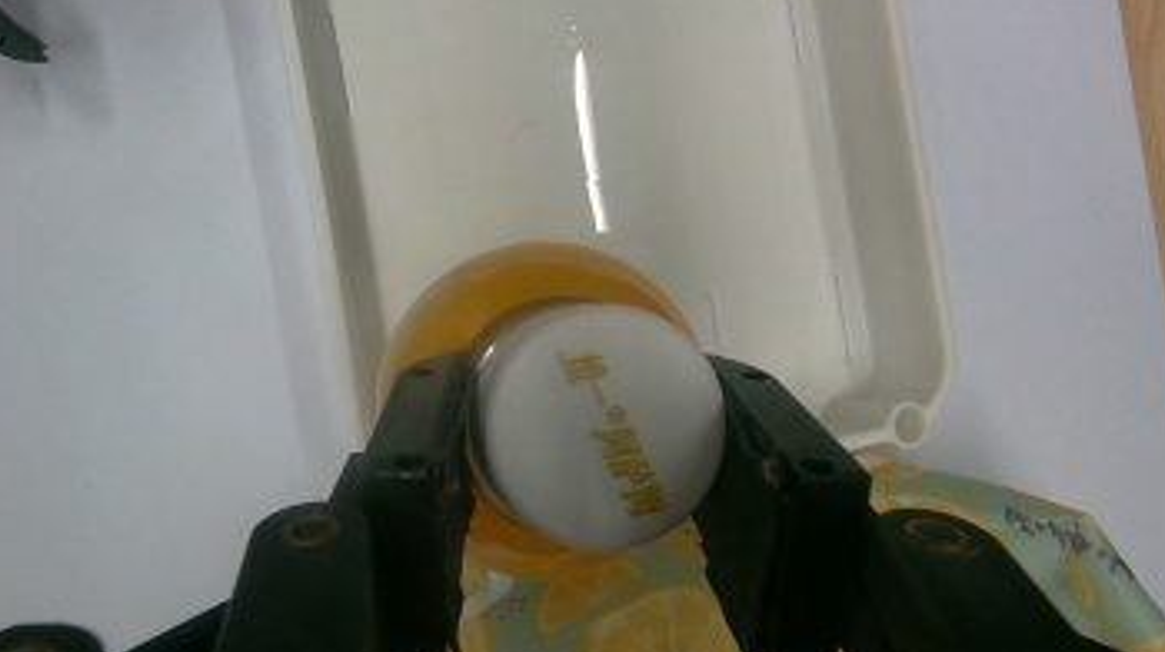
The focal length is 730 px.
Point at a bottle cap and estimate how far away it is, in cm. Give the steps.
Location: (600, 407)
Opposite edges: (476, 417), (721, 438)
Apparent size = sqrt((721 - 476)**2 + (438 - 417)**2) = 246 px
Real size ~ 3.2 cm
Distance = focal length * real size / apparent size = 730 * 3.2 / 246 = 9.5 cm
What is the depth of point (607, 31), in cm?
26.1
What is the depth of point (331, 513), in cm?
7.4
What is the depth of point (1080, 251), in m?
0.304
